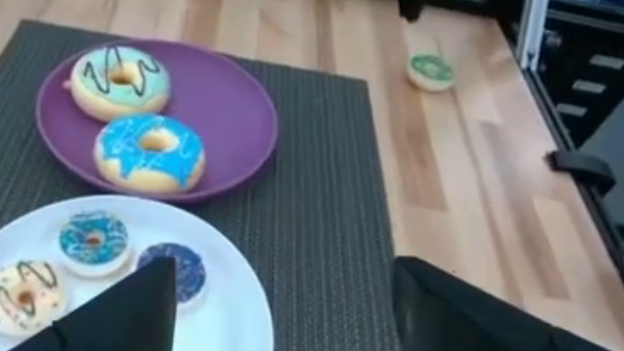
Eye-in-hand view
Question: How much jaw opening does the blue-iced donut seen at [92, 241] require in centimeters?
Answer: 4.4 cm

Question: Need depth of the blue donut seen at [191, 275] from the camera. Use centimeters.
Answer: 36.3 cm

